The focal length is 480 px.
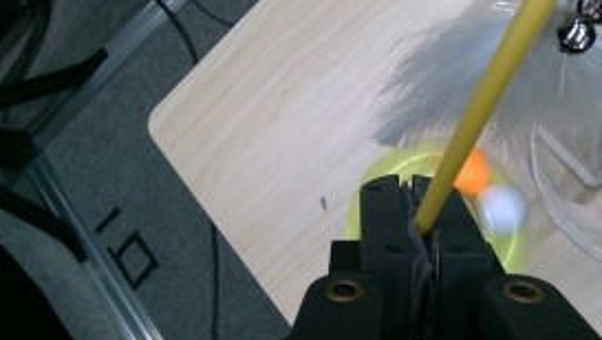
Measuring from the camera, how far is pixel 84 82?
1.482 metres

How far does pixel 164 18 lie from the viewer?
140.0cm

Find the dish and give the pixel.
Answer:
(514, 248)

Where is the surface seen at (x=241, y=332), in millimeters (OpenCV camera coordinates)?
(-151, 420, 1250)

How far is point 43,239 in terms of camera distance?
58.92 inches

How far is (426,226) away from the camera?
0.318ft

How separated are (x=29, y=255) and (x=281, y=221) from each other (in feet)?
4.157

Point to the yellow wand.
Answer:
(490, 69)

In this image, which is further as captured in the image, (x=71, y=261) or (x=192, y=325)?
(x=71, y=261)

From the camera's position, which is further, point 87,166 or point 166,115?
point 87,166

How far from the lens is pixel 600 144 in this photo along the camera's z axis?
405 millimetres

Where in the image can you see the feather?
[523,82]

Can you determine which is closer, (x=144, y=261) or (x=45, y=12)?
(x=144, y=261)

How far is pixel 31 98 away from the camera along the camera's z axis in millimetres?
1398

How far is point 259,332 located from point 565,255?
0.953 meters

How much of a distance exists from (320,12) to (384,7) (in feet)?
0.229

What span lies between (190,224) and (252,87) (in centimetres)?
84.8

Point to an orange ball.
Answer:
[475,171]

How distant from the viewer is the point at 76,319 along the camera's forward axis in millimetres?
1433

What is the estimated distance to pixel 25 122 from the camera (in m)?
1.552

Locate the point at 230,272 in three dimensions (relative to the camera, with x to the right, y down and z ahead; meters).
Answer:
(-0.179, 0.268, 1.271)

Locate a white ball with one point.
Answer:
(503,210)
